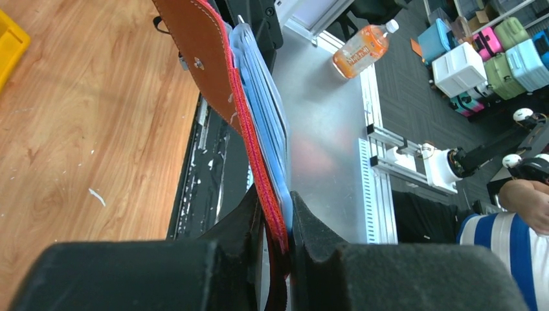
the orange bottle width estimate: 97 millimeters
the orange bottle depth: 797 millimeters
